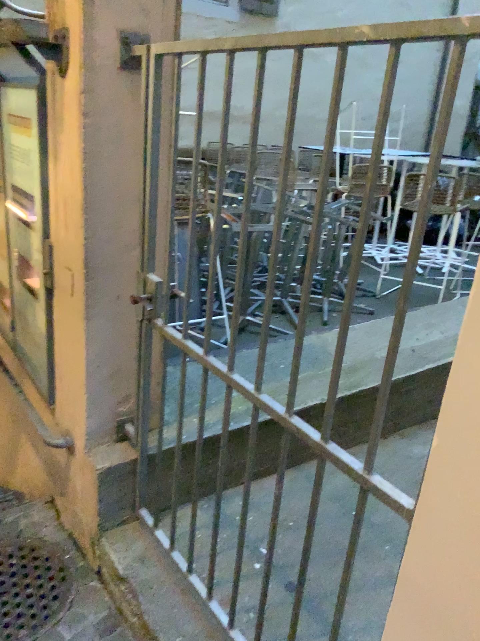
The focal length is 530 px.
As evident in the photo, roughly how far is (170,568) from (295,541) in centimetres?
51

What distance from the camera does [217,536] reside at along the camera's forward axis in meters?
2.04

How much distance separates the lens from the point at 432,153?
861 millimetres

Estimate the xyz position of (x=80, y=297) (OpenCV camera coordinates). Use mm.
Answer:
(-558, -54, 1854)

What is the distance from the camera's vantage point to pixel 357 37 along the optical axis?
95 cm

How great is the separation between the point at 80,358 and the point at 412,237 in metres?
1.35

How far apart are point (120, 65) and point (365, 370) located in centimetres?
201

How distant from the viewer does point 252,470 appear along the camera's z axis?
226 centimetres

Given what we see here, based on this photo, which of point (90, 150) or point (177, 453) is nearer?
point (90, 150)

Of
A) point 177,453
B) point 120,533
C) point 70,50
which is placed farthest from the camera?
point 177,453

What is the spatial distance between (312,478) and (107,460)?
3.56ft

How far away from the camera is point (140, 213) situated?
190cm

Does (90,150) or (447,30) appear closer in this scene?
(447,30)

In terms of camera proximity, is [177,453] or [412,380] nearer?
[177,453]

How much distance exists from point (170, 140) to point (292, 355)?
893 millimetres

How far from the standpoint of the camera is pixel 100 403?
202cm

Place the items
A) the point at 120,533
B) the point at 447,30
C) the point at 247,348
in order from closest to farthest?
1. the point at 447,30
2. the point at 120,533
3. the point at 247,348

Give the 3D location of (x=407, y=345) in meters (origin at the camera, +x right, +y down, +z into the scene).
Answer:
(1.01, 0.19, 3.18)

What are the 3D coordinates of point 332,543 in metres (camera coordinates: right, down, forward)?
(0.38, 0.93, 2.15)

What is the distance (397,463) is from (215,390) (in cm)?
103

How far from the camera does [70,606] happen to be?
1997 mm

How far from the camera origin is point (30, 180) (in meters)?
2.46

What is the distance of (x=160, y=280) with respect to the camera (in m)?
1.81
